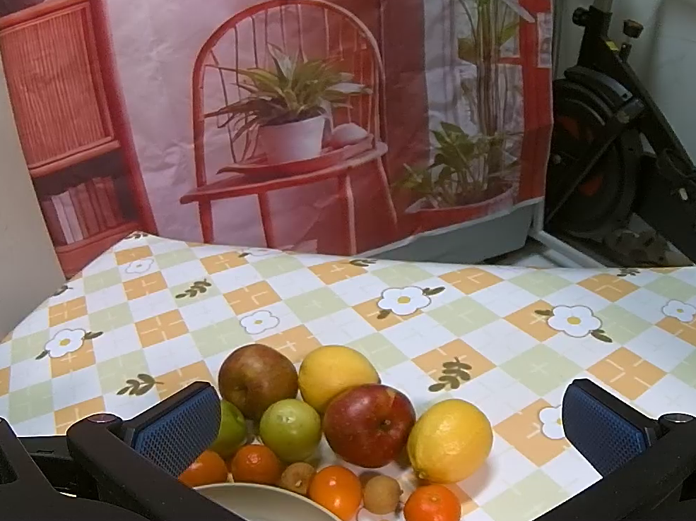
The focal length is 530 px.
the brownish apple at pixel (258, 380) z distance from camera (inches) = 15.5
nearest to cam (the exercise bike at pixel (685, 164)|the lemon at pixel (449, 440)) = lemon
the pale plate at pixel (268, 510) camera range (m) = 0.322
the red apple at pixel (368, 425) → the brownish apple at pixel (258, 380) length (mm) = 99
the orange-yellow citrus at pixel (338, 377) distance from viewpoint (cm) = 39.8
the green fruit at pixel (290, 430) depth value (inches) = 14.4
